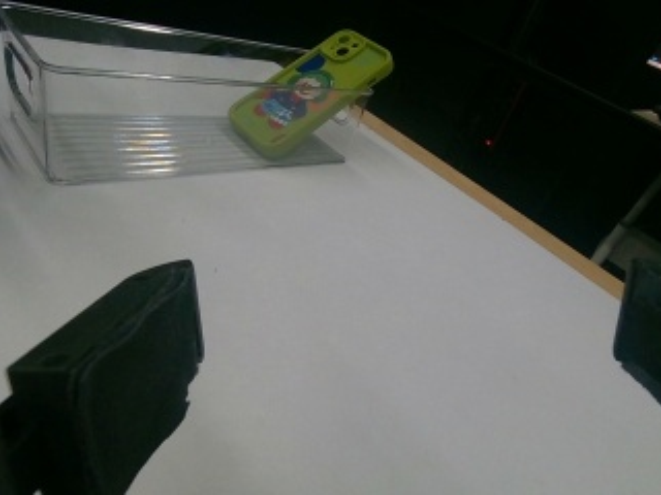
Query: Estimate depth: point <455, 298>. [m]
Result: 0.316
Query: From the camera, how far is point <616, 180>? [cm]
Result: 147.5
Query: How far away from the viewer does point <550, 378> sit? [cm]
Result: 27.5
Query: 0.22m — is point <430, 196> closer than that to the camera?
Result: no
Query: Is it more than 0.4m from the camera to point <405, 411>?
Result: no
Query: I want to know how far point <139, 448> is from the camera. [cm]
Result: 7.1
